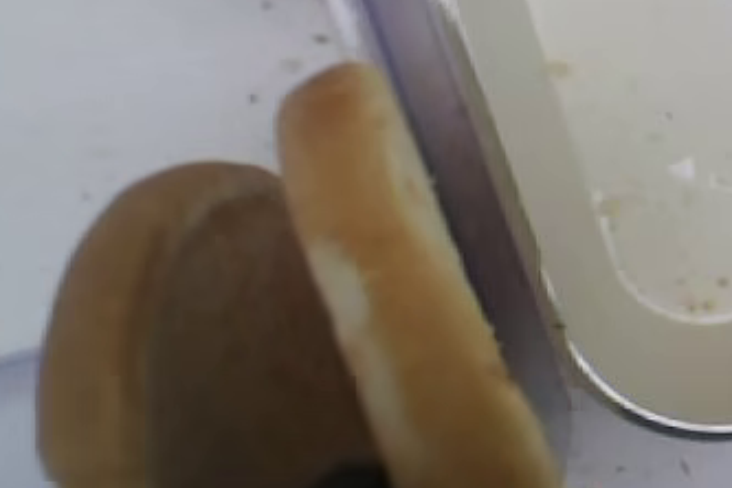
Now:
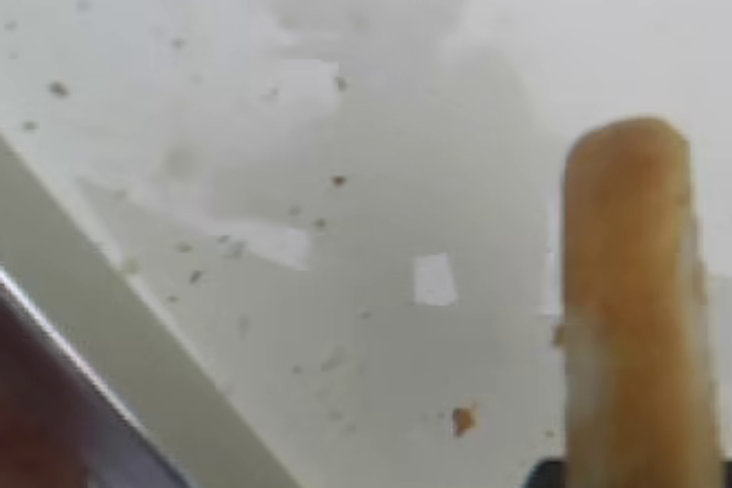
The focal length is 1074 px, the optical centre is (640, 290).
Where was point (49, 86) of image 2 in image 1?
out of view
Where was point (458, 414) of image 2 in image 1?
out of view
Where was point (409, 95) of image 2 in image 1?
out of view
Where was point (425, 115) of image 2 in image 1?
out of view
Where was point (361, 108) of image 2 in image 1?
out of view
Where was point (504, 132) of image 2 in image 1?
out of view
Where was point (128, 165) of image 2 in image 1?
out of view
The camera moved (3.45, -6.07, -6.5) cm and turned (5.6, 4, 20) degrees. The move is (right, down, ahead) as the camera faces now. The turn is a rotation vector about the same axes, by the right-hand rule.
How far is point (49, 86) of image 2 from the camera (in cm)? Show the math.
Same point in image 1: out of view, so can't triangulate
Estimated depth ≈ 21.2 cm
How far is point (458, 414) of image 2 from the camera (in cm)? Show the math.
Same point in image 1: out of view, so can't triangulate
Estimated depth ≈ 24.7 cm
